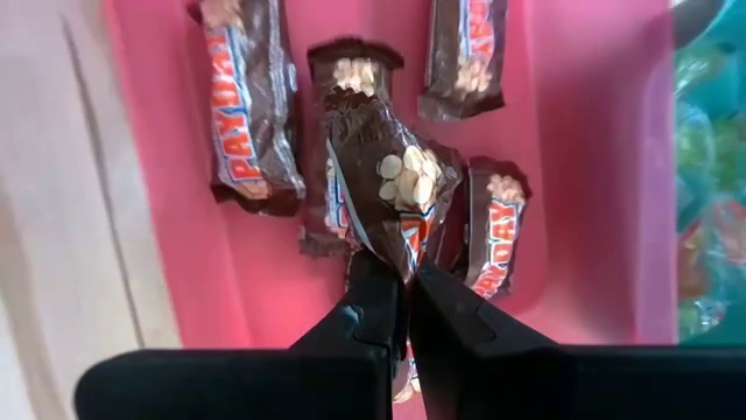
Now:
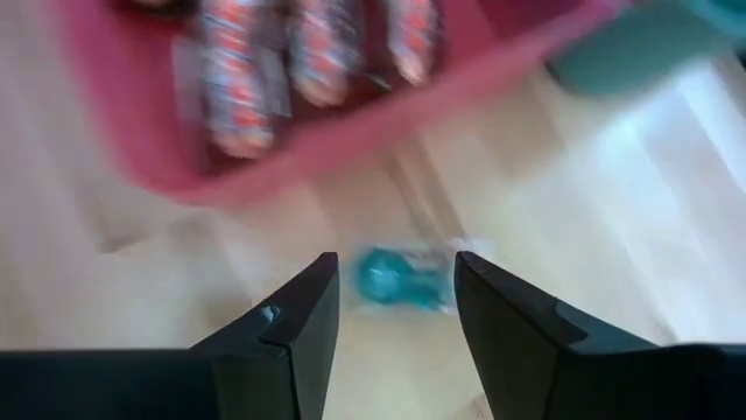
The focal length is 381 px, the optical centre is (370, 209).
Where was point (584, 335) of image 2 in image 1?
on the gripper
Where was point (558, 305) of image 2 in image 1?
on the gripper
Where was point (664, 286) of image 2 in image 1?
out of view
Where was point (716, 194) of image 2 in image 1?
out of view
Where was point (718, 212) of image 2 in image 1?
out of view
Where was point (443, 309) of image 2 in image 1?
out of view
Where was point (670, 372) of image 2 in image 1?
on the gripper
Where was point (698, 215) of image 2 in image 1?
out of view
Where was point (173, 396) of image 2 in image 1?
on the gripper
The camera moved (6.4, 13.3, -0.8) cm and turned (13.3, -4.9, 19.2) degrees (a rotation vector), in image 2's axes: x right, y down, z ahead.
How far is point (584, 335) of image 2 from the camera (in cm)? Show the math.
In image 1: it moves with the camera, so can't triangulate
Depth ≈ 6.3 cm
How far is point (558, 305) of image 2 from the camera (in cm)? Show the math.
In image 1: it moves with the camera, so can't triangulate
Depth ≈ 7.5 cm
